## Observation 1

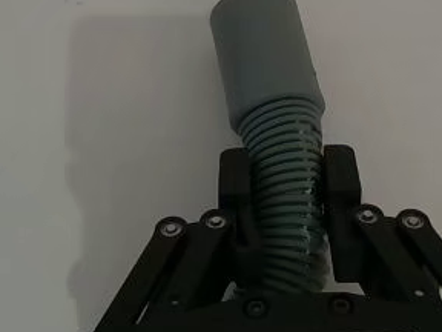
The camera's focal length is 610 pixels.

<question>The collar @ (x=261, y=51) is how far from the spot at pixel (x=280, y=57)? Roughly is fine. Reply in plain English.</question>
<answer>The collar @ (x=261, y=51) lies at a distance from the spot at pixel (x=280, y=57) of about 6 millimeters.</answer>
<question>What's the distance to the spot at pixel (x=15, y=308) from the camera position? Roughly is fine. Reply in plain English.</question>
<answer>The depth of the spot at pixel (x=15, y=308) is 177 millimeters.</answer>
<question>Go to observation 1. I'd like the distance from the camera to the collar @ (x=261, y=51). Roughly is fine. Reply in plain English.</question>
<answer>In camera coordinates, the collar @ (x=261, y=51) has a depth of 172 millimeters.</answer>
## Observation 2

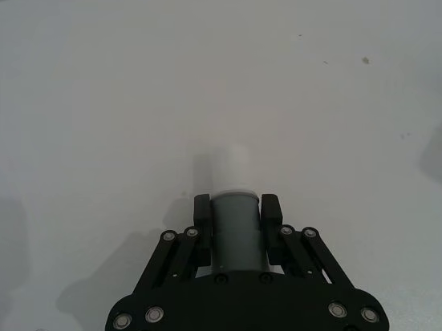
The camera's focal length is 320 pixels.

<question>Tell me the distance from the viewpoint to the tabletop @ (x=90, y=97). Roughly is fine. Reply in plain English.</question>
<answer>Along the camera's viewing axis, the tabletop @ (x=90, y=97) is 210 millimeters out.</answer>
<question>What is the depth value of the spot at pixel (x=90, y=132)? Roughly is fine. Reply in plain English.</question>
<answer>From the lens, the spot at pixel (x=90, y=132) is about 199 millimeters away.</answer>
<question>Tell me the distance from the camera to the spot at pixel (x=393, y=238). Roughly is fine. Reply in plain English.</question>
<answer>Looking through the camera, the spot at pixel (x=393, y=238) is about 166 millimeters away.</answer>
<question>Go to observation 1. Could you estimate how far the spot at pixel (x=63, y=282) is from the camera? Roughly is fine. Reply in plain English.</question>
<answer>The z-distance from the camera to the spot at pixel (x=63, y=282) is 179 millimeters.</answer>
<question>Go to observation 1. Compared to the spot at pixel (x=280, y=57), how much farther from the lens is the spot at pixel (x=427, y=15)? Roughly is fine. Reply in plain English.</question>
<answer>The front-to-back separation from the spot at pixel (x=280, y=57) back to the spot at pixel (x=427, y=15) is 27 millimeters.</answer>
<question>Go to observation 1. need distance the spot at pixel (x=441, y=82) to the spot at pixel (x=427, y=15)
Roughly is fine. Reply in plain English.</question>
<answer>A straight line from the spot at pixel (x=441, y=82) to the spot at pixel (x=427, y=15) would be 25 millimeters long.</answer>
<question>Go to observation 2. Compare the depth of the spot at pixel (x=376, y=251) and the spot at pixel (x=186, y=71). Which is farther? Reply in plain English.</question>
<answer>Of the spot at pixel (x=376, y=251) and the spot at pixel (x=186, y=71), the one sitting further away is the spot at pixel (x=186, y=71).</answer>
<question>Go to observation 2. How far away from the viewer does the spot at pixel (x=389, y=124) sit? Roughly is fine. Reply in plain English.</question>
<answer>Measured from the camera, the spot at pixel (x=389, y=124) is 200 millimeters away.</answer>
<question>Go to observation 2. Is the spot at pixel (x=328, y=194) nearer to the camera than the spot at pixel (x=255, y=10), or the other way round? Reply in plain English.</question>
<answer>Between the spot at pixel (x=255, y=10) and the spot at pixel (x=328, y=194), the lens is nearest to the spot at pixel (x=328, y=194).</answer>
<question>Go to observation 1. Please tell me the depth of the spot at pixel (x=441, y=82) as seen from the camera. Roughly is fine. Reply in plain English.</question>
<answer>Along the camera's viewing axis, the spot at pixel (x=441, y=82) is 191 millimeters out.</answer>
